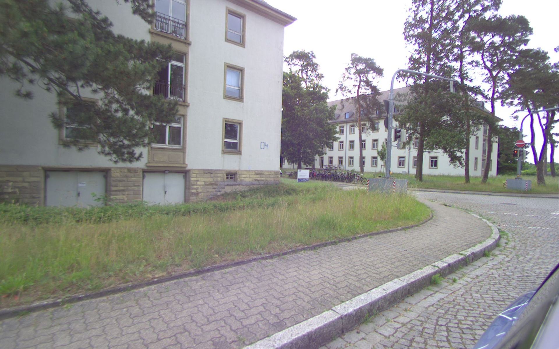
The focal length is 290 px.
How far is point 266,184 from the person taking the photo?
67.3ft

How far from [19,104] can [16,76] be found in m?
8.42

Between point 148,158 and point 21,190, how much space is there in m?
5.41

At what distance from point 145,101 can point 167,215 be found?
5583mm

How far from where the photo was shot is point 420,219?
780cm

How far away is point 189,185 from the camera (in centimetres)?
1736

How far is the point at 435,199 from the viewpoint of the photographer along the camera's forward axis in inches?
583

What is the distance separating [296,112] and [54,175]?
24.1 meters

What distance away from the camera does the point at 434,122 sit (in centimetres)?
2746

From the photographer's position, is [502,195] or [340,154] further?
[340,154]

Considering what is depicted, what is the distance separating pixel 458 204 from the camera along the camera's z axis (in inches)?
544

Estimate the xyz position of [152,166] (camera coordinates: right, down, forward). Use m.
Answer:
(-6.81, -0.25, 15.96)

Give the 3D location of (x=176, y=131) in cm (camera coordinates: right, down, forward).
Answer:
(-653, -249, 1905)

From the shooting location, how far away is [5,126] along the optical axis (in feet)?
40.0

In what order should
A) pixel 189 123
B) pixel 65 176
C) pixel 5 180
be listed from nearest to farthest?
pixel 5 180 → pixel 65 176 → pixel 189 123

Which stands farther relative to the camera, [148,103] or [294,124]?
[294,124]

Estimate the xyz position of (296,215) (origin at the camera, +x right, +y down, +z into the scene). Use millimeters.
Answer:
(496, 1023, 6966)

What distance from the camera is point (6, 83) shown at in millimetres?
12112

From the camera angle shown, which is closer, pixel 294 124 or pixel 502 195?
pixel 502 195

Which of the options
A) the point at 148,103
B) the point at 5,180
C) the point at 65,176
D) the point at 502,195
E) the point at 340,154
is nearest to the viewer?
the point at 148,103

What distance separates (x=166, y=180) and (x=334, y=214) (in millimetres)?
12807

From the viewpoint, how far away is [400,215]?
812cm

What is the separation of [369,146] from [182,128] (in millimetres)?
50958
